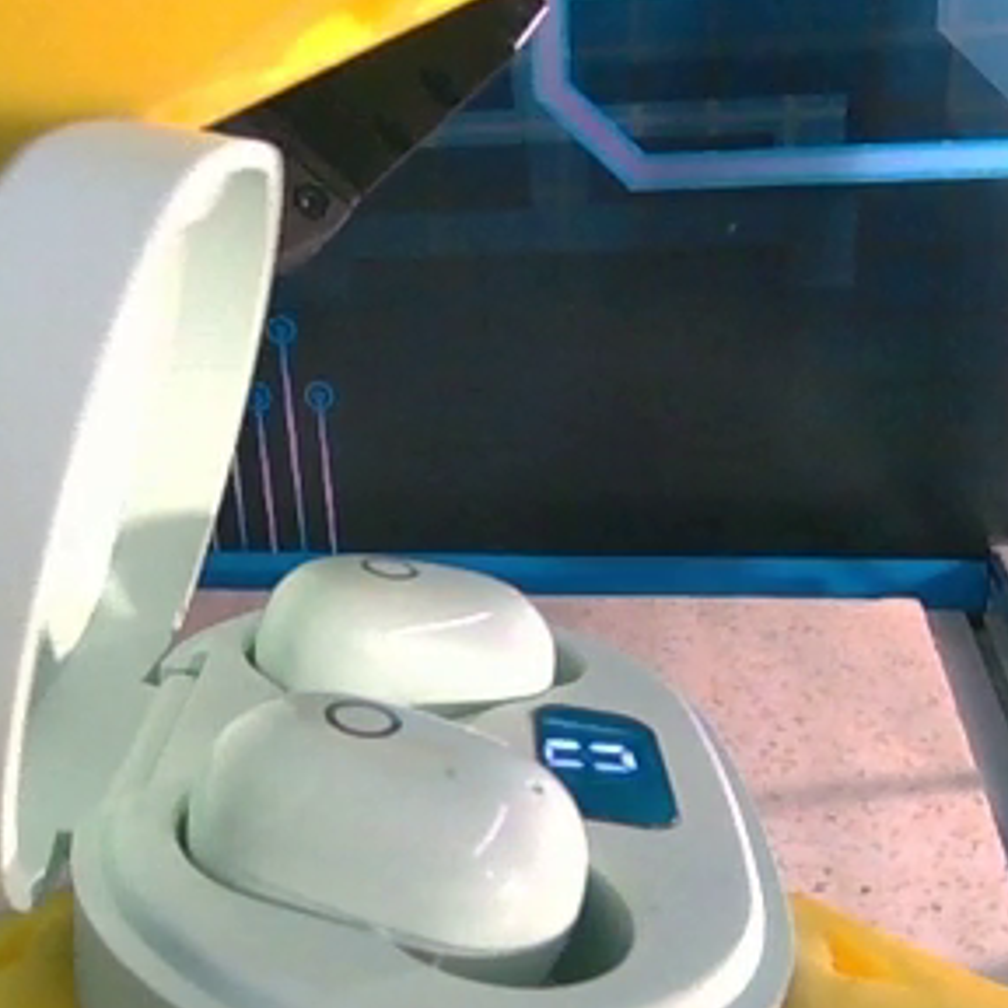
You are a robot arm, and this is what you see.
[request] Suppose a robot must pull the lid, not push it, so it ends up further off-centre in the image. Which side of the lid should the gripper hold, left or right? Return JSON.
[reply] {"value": "left"}
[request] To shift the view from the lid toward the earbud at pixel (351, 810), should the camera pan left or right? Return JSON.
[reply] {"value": "right"}
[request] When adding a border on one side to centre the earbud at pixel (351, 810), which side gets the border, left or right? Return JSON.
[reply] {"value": "left"}
